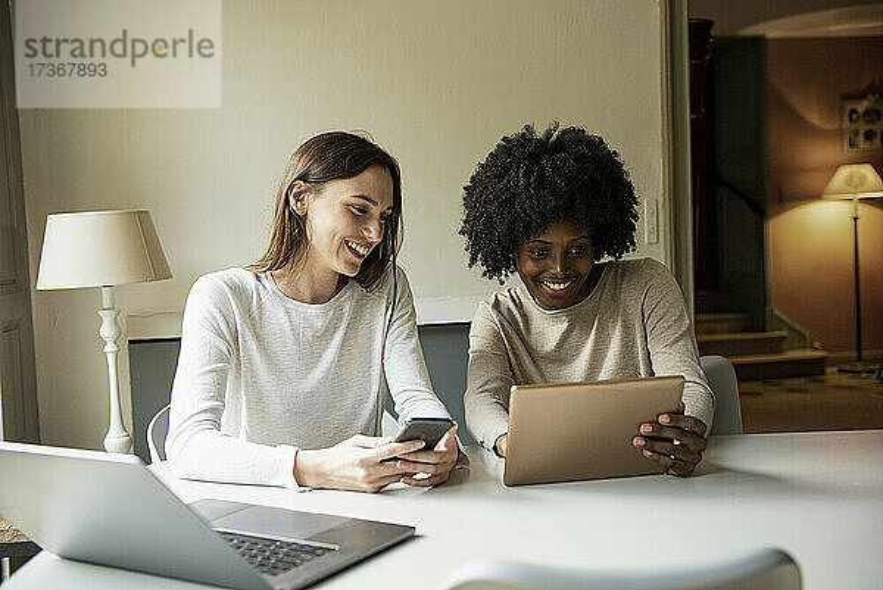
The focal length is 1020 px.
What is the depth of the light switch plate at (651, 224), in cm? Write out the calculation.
Endpoints: (651, 198), (651, 244)
Real size ≈ 15.7 cm
Size in pixels = 244 − 198 = 46 px
Depth = focal length × real size / size in pixels = 1020 × 15.7 / 46 = 348.1 cm
